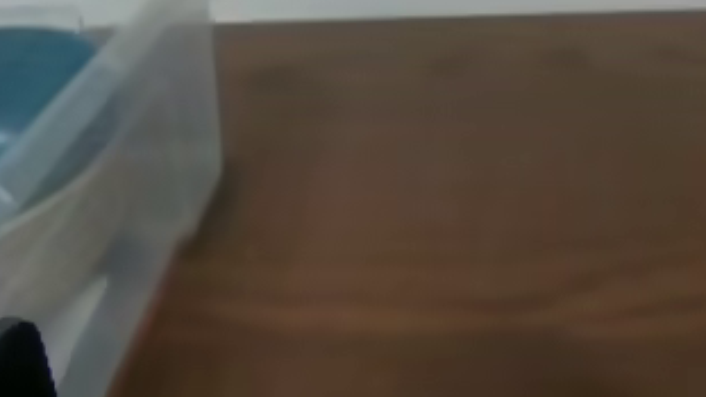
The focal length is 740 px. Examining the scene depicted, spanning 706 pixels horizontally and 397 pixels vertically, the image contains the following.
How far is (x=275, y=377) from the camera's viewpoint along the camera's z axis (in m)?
0.32

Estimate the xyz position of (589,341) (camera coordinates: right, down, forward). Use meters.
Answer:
(0.101, 0.061, 0.318)

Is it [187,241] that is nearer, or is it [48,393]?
[48,393]

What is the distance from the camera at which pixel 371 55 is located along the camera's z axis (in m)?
0.56

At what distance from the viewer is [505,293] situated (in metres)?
0.34

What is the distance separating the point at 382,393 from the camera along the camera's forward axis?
1.007ft

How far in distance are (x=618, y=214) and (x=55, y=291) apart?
0.27 m

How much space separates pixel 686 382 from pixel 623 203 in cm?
11.9

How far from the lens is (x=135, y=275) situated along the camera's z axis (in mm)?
363

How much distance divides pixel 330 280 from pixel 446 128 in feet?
0.49

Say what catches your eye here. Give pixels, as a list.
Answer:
- container wall (162,55)

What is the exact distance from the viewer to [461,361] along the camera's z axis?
31.6 centimetres

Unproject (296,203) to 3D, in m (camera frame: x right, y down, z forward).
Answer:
(-0.031, 0.002, 0.417)

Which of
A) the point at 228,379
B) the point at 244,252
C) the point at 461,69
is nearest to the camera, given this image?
the point at 228,379

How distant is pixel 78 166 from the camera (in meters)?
0.26

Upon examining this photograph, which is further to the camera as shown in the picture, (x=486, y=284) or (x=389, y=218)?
(x=389, y=218)

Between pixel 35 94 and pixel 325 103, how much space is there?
0.616 feet

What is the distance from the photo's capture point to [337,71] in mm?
545
